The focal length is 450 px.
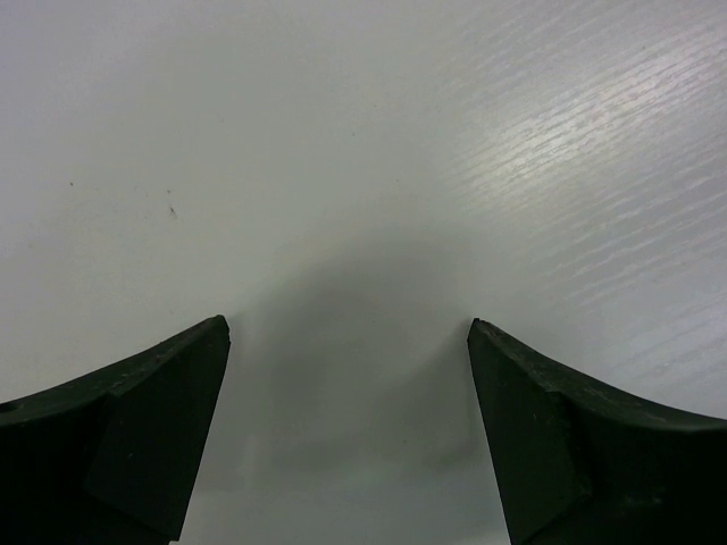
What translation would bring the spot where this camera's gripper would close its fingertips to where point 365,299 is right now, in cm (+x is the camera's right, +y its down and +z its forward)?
(0.6, -0.9, 1.0)

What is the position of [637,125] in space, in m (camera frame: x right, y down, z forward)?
(0.085, -0.046, 0.139)

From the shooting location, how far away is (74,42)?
17.0 cm

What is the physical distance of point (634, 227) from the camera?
141mm

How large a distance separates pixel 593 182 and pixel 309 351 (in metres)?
0.113

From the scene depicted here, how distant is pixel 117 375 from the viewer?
95 millimetres

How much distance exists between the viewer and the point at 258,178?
162mm

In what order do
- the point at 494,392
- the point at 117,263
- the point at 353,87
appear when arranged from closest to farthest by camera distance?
the point at 494,392
the point at 353,87
the point at 117,263

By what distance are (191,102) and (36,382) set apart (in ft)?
0.442

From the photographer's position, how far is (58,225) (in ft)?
0.586

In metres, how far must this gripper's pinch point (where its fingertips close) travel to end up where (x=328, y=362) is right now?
0.022

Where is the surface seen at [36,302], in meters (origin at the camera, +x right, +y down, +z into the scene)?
(-0.138, 0.012, 0.184)

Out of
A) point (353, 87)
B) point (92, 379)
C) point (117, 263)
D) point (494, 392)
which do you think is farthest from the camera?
point (117, 263)

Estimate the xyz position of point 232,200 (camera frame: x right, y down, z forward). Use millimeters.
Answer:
(-50, -27, 165)

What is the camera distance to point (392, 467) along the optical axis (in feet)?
0.533

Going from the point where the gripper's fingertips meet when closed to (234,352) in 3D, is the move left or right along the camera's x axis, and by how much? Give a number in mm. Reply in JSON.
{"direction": "left", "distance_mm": 44}

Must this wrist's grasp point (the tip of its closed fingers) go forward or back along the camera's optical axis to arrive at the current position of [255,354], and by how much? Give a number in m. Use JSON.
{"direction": "forward", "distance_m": 0.019}

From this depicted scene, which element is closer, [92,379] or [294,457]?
[92,379]

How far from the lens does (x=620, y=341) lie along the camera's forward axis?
0.475 feet

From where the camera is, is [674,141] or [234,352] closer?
[674,141]

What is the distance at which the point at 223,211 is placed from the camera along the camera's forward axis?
0.543ft

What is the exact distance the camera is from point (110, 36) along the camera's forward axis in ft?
0.550

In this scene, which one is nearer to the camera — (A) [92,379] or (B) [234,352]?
(A) [92,379]

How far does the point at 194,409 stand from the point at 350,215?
0.080 meters

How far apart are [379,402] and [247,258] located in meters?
0.072

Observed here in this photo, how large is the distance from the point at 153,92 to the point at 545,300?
0.528 ft

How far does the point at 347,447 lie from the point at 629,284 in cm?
11.3
